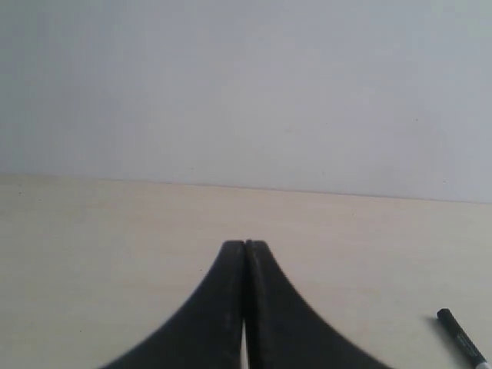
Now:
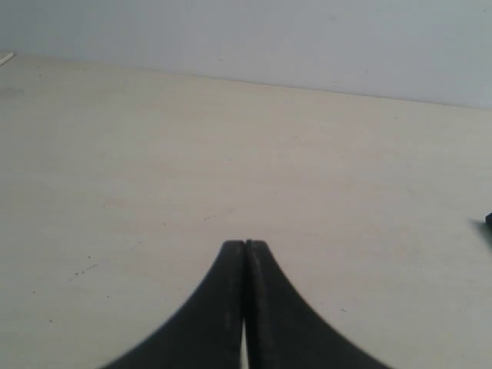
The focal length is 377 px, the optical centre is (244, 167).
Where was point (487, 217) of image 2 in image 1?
[438, 312]
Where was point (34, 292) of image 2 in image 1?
out of view
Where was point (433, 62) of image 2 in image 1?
[381, 163]
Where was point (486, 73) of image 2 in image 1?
[428, 170]
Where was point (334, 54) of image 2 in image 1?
[295, 160]
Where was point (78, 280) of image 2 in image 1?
out of view
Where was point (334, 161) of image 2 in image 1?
[300, 264]
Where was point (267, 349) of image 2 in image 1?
on the gripper
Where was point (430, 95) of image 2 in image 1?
[383, 191]
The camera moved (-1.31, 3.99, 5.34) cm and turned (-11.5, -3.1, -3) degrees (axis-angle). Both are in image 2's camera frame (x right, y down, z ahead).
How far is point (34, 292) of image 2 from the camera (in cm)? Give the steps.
Match in image 1: out of view, so can't triangulate
Estimated depth ≈ 29.3 cm
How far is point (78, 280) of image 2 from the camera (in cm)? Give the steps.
Match in image 1: out of view, so can't triangulate
Estimated depth ≈ 30.6 cm
